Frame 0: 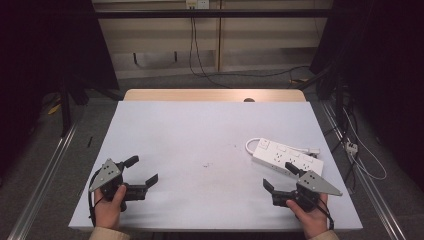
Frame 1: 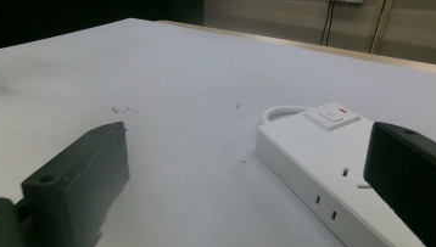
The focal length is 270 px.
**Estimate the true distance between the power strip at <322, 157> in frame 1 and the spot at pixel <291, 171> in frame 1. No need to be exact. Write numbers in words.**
Two centimetres.

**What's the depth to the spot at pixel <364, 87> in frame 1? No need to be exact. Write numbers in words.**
Thirty-two centimetres.

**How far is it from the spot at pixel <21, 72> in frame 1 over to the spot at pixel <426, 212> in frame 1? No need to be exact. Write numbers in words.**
Forty-seven centimetres.

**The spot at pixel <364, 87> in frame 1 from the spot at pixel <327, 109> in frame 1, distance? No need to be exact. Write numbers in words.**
Thirteen centimetres.

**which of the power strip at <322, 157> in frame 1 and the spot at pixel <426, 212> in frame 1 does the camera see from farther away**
The power strip at <322, 157> in frame 1.

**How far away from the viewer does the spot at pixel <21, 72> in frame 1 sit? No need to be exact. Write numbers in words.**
Thirty-eight centimetres.

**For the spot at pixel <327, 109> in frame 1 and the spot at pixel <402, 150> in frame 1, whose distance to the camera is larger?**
The spot at pixel <327, 109> in frame 1.

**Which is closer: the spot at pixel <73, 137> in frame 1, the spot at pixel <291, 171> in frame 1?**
The spot at pixel <291, 171> in frame 1.

